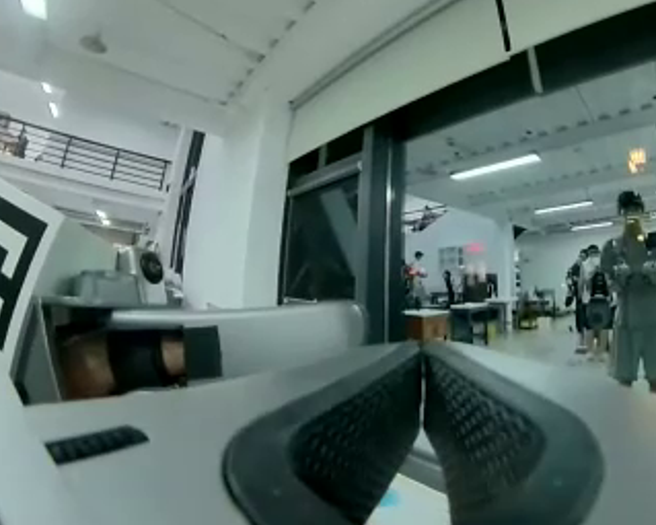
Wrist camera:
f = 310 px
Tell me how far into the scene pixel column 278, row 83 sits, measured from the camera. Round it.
It's 204 cm away.

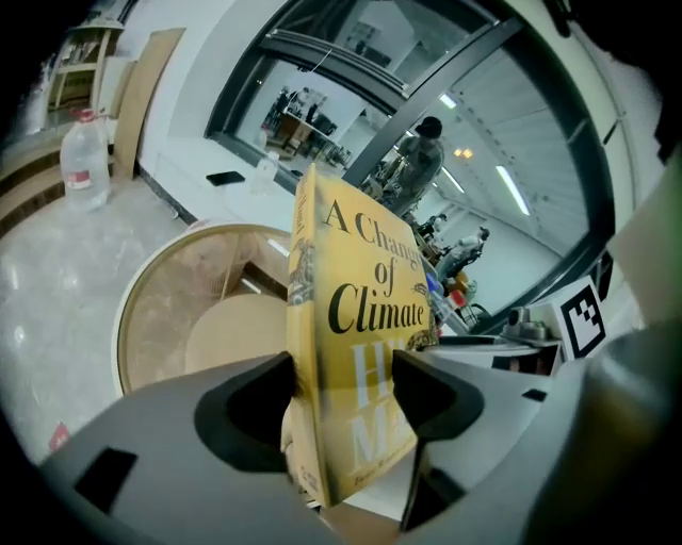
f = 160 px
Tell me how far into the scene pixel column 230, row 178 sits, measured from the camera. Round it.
It's 54 cm away.

